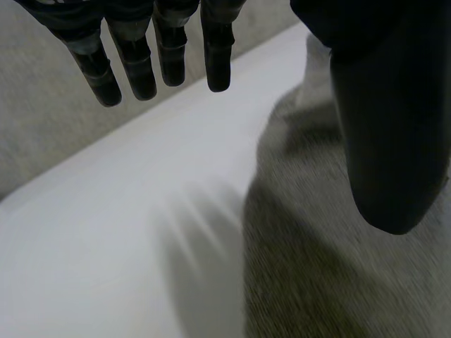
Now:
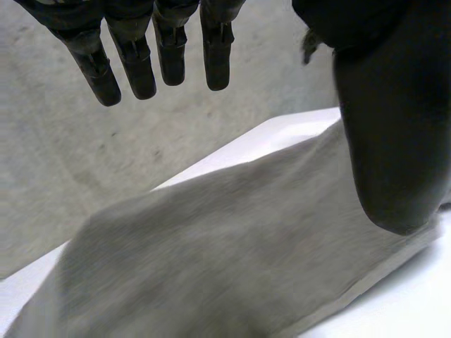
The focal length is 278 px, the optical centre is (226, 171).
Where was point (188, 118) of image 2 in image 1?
out of view
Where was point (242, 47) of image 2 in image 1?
out of view
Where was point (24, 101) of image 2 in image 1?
out of view
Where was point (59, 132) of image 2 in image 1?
out of view
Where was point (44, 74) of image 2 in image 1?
out of view
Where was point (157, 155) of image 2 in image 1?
[251, 19]
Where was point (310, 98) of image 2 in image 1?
out of view
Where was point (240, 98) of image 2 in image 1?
out of view
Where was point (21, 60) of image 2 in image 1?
out of view
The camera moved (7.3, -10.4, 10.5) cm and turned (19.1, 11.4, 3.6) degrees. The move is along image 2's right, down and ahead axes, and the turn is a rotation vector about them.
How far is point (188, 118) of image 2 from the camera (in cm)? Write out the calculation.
In image 1: out of view, so can't triangulate
Depth ≈ 78.2 cm
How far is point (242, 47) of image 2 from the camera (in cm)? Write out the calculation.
In image 1: out of view, so can't triangulate
Depth ≈ 88.2 cm
